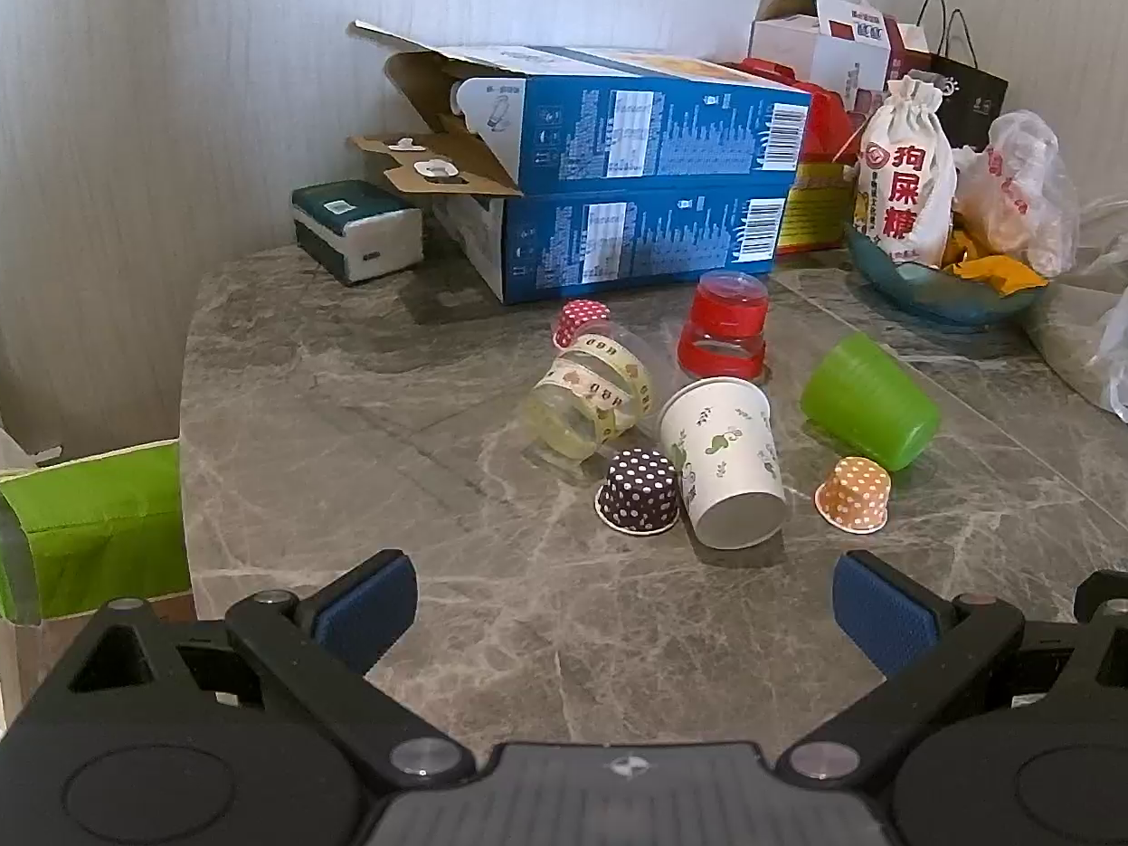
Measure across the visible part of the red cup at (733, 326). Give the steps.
Physical size ≈ 6.0 cm
Edge pixels: (684, 323), (764, 328)
Size in the image = √((764 − 684)² + (328 − 323)²) = 80 px
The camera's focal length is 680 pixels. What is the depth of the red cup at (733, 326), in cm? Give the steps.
Distance from the camera = focal length × physical size / size in the image = 680 × 6.0 / 80 = 51.0 cm
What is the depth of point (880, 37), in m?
0.811
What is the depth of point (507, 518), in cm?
38.1
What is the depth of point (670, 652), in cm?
31.5
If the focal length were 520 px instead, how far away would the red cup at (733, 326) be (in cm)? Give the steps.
Distance from the camera = focal length × physical size / size in the image = 520 × 6.0 / 80 = 39.0 cm
